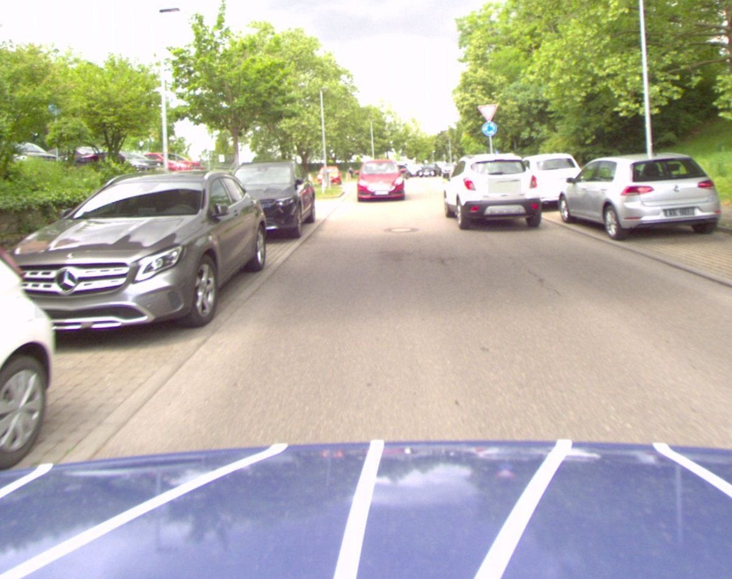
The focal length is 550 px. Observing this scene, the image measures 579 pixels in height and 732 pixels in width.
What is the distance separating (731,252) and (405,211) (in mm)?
10026

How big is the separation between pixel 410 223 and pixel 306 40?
5237 cm

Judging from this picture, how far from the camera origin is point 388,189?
2076 cm

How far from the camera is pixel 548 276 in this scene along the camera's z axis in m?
7.84

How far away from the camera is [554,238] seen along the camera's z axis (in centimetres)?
1110

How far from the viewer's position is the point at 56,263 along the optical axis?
190 inches

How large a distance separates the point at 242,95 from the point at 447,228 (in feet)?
55.8

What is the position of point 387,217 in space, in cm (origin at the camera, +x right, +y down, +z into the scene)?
(67, -210, 1608)

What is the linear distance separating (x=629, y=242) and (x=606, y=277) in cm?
286

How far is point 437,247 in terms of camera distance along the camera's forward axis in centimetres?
1062

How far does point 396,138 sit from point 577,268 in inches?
2080

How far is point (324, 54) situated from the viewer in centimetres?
6639

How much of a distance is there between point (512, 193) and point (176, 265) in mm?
7688

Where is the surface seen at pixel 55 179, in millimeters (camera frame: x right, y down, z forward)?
(-7679, -2728, 13651)

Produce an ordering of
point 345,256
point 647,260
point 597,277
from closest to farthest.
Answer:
point 597,277, point 647,260, point 345,256

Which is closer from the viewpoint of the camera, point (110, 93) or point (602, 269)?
point (602, 269)

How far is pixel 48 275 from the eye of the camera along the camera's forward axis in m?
4.69

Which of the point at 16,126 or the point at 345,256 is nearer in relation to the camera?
the point at 345,256

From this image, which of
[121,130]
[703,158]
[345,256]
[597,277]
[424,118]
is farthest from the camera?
[424,118]

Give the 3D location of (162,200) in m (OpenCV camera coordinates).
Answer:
(-2.32, -1.03, 6.35)

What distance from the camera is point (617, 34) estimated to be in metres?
20.7

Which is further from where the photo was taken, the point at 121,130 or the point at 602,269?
the point at 121,130

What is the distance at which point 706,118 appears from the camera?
27697 millimetres
